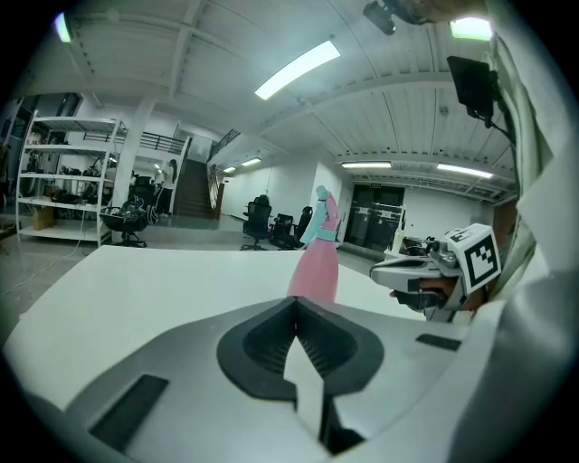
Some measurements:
How far is point (321,333) from me, looking through this camera? No need to be exact.
=> 7 cm
What is the depth value of point (301,333)? No need to be exact.
=> 9 cm
Which object has the greater depth, point (320,328) or point (356,337)?
=> Point (320,328)
How much farther from the viewer is point (342,281) than point (237,316)? No need to be exact.
=> 34 cm
distance from point (237,316) to point (301,333)? No need to be exact.
=> 5 cm
depth of point (222,323)
No need to be exact.
=> 6 cm
